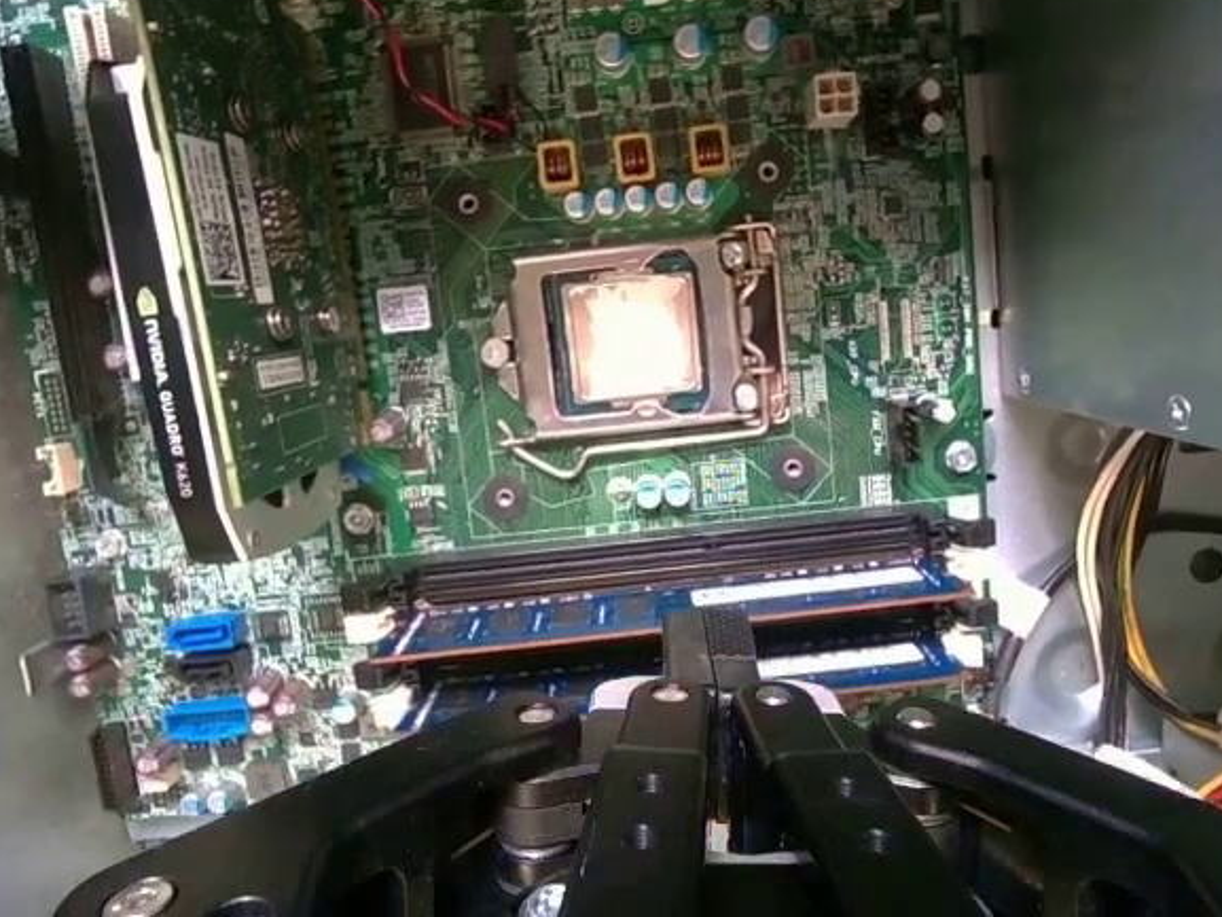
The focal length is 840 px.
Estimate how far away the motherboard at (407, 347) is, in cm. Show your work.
Physical size ~ 24.4 cm
Edge pixels: (30, 372), (973, 312)
Size in pixels = sqrt((973 - 30)**2 + (372 - 312)**2) = 945 px
Depth = focal length * physical size / size in pixels = 840 * 24.4 / 945 = 21.7 cm
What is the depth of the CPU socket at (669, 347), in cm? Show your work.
Physical size ~ 7.4 cm
Edge pixels: (495, 373), (785, 331)
Size in pixels = sqrt((785 - 495)**2 + (373 - 331)**2) = 293 px
Depth = focal length * physical size / size in pixels = 840 * 7.4 / 293 = 21.2 cm
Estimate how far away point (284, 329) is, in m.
0.167
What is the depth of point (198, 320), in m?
0.142
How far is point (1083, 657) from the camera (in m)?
0.236
